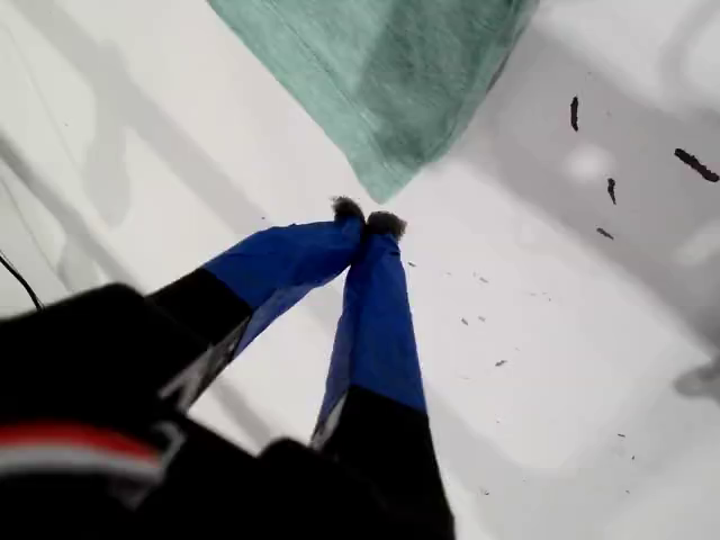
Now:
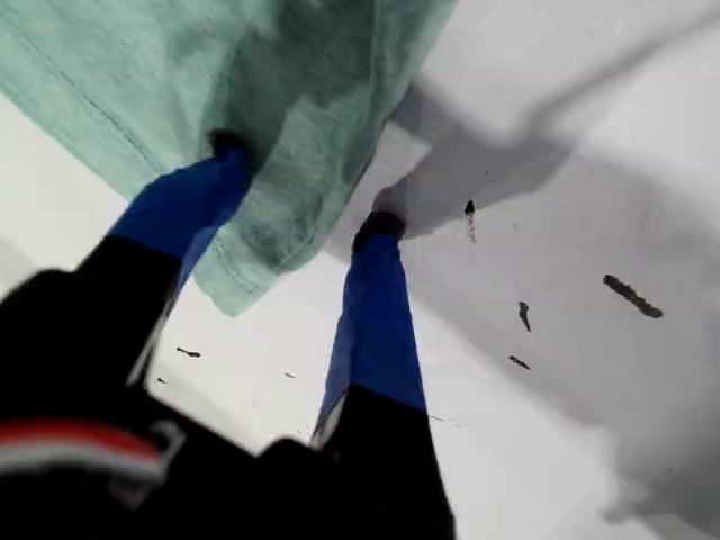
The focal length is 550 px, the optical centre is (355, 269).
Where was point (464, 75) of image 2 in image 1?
out of view
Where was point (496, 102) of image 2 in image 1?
out of view
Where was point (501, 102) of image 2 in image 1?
out of view
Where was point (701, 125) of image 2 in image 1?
out of view
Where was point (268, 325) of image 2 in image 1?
[409, 198]
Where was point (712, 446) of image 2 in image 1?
out of view
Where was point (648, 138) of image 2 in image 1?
out of view
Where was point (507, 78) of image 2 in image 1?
out of view
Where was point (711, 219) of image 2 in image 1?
out of view
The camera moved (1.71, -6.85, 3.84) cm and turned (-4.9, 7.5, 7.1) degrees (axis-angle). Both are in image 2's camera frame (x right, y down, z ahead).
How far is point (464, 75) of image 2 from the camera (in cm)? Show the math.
In image 1: out of view, so can't triangulate
Depth ≈ 10.5 cm
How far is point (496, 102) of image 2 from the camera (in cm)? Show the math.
In image 1: out of view, so can't triangulate
Depth ≈ 10.6 cm
